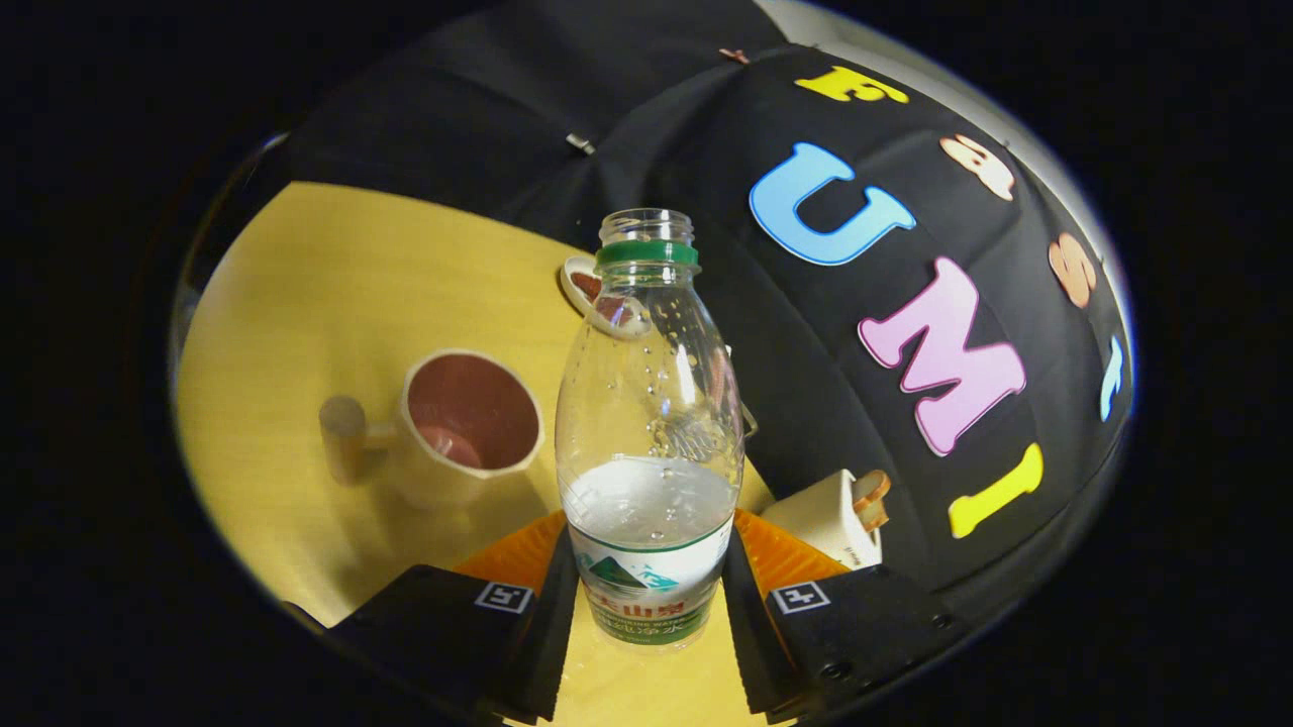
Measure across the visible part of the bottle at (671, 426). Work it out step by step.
Actual span ≈ 5.7 cm
Endpoints: (557, 431), (741, 423)
Apparent span = sqrt((741 - 557)^2 + (431 - 423)^2) = 184 px
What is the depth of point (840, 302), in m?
0.531
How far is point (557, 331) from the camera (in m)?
0.469
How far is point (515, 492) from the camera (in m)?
0.250
